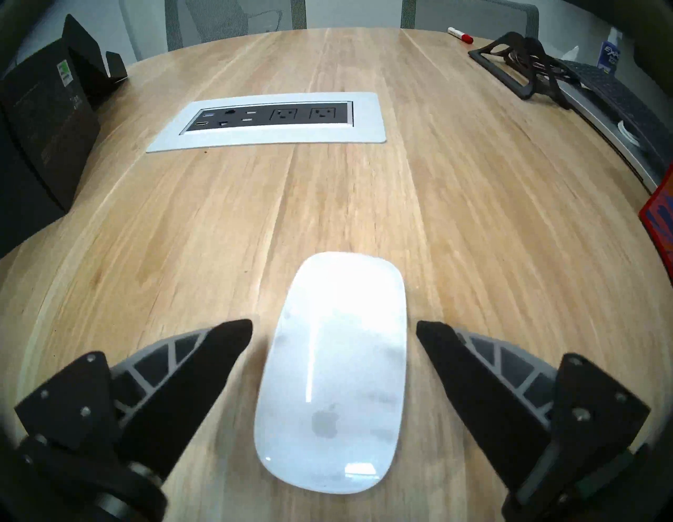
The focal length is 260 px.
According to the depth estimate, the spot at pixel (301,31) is 582 millimetres from the camera.
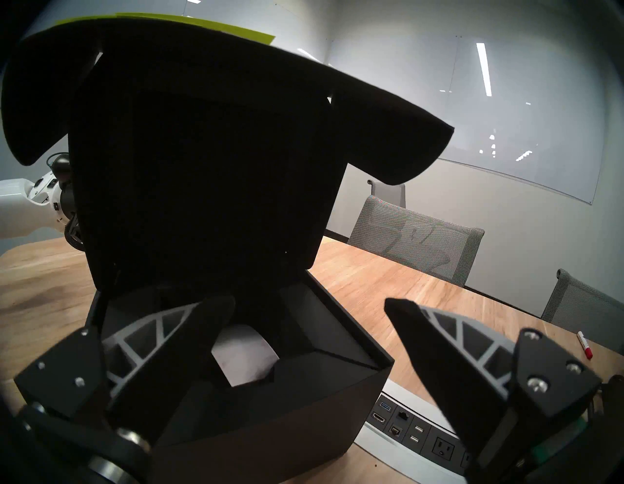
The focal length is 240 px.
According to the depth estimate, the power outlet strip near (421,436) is 250 millimetres from the camera.
